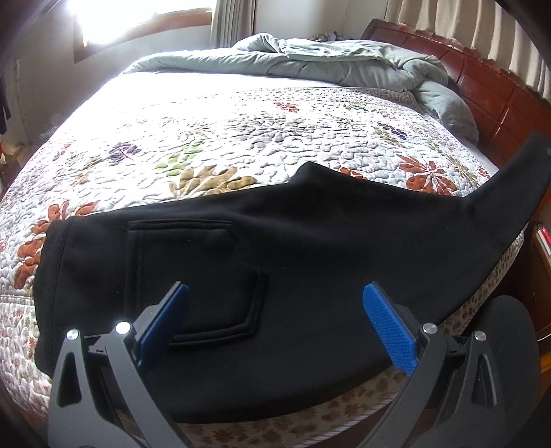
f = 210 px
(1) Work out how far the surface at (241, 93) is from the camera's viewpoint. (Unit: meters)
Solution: 0.555
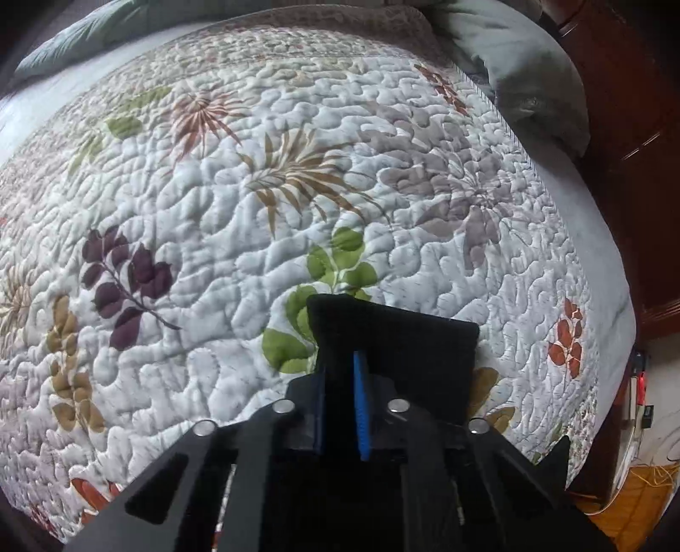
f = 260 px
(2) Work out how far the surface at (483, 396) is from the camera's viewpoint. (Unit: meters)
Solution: 0.173
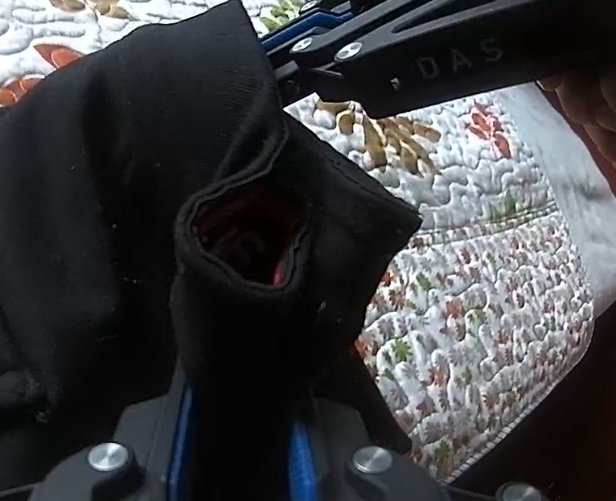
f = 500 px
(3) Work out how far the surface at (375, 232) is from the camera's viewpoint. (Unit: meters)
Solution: 0.111
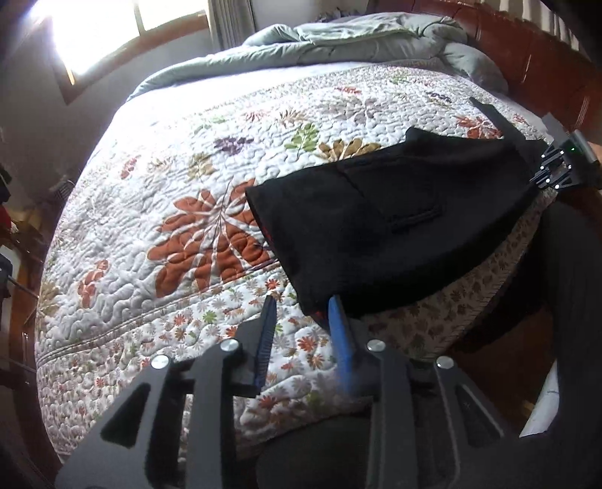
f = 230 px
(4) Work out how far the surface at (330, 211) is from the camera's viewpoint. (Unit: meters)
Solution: 0.202
